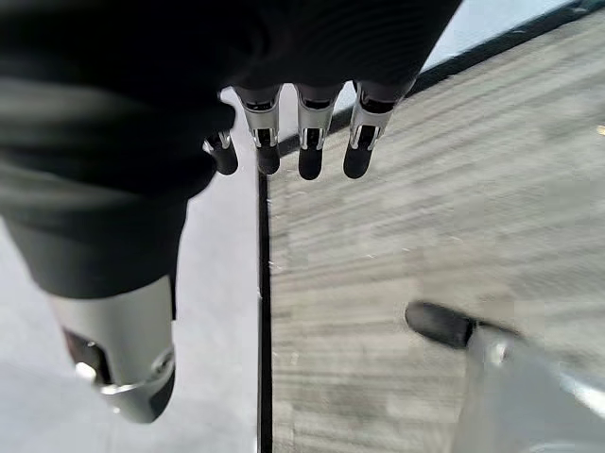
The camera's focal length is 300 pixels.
depth reading for the point at (418, 233) ... 25.6 inches.
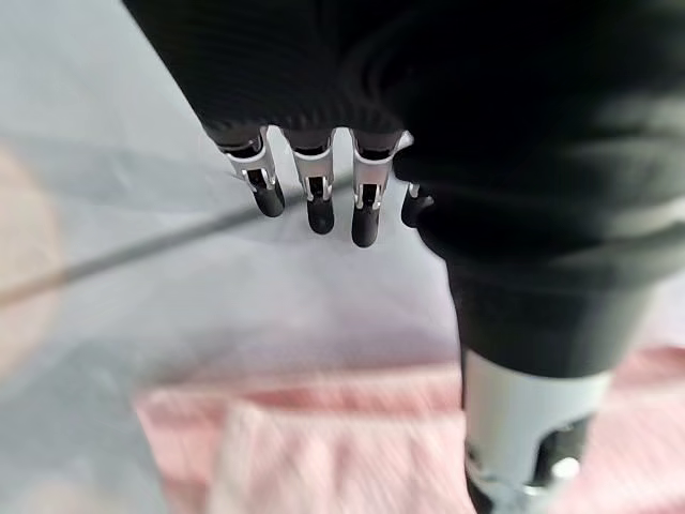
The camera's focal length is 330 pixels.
depth reading for the point at (288, 102) ... 3.0 inches.
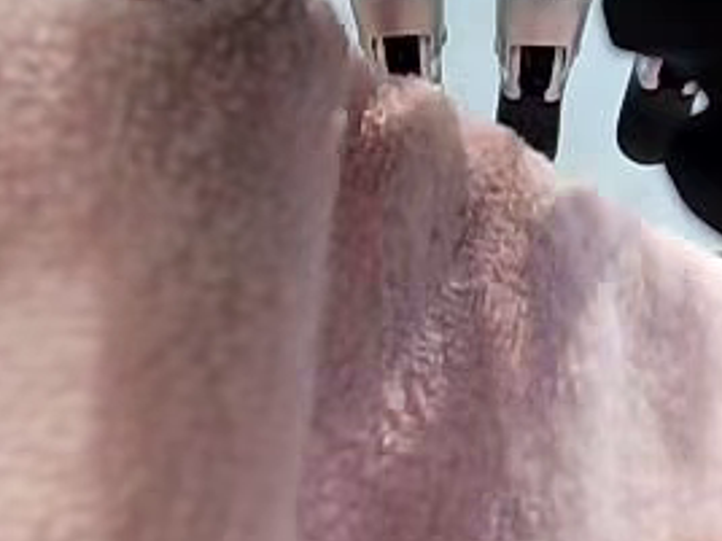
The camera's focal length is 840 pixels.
depth reading for the point at (44, 488) ... 4.3 inches.
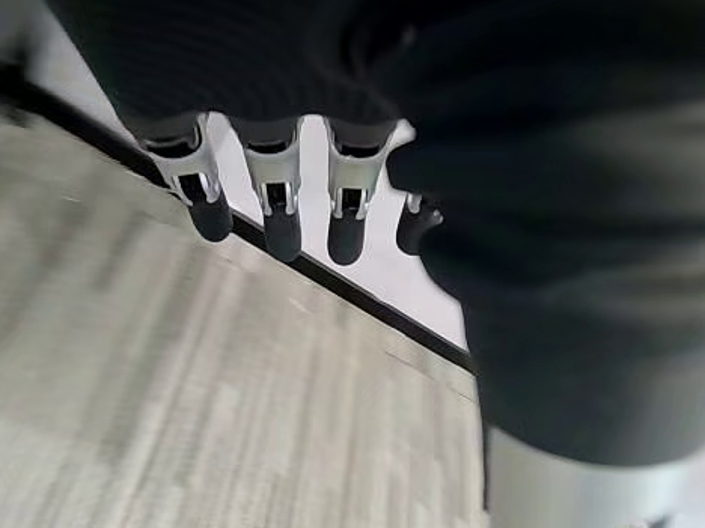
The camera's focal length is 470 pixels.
depth reading for the point at (61, 429) ... 21.4 inches.
